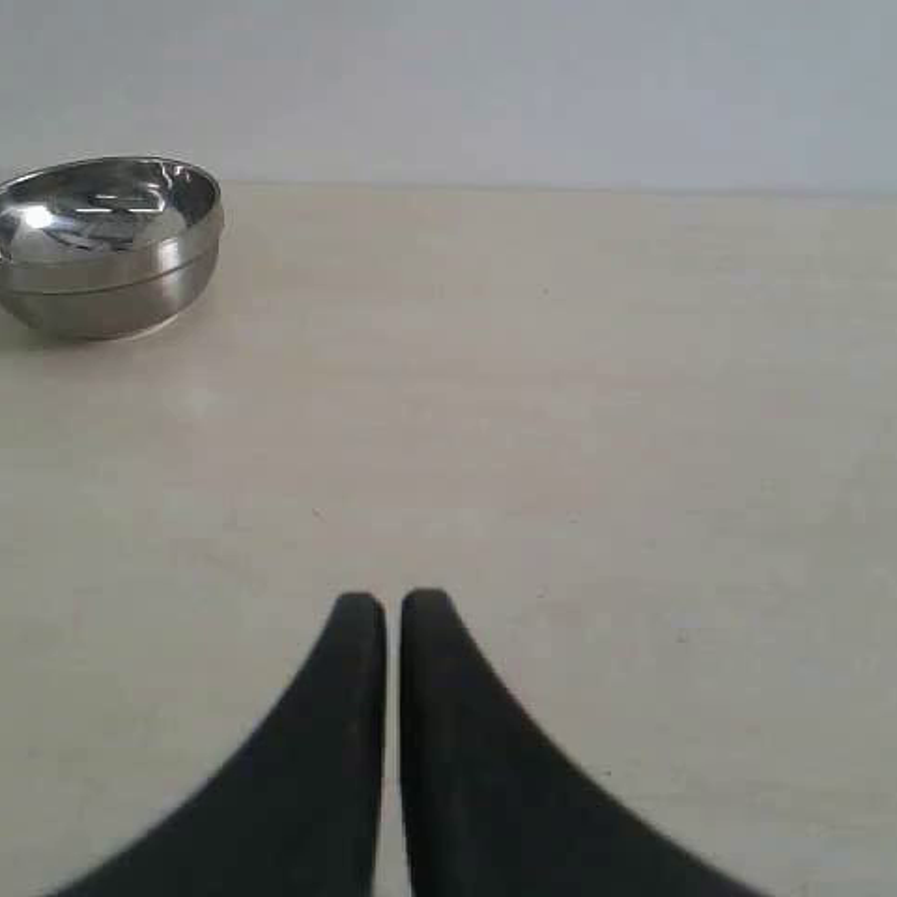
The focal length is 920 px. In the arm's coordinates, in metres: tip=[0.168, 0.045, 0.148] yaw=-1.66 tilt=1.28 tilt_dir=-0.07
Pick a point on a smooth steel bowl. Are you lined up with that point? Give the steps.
Smooth steel bowl: pixel (85, 270)
Going straight down, the gripper lands: below the picture
Offset right in the picture ≈ -0.159 m
Offset up in the picture ≈ 0.333 m
Picture right, in the arm's axes = (cos(yaw), sin(yaw)) = (cos(-1.66), sin(-1.66)) = (-0.089, -0.996)
Picture up, in the arm's axes = (-sin(yaw), cos(yaw)) = (0.996, -0.089)
Move = offset right × picture right + offset up × picture up = -0.159 × (-0.089, -0.996) + 0.333 × (0.996, -0.089) = (0.346, 0.129) m
New position = tip + move = (0.168, 0.045) + (0.346, 0.129) = (0.514, 0.174) m
Distance to move = √(0.346² + 0.129²) = 0.369 m
Lined up (within 0.02 m)? 0.369 ≥ 0.02, so no
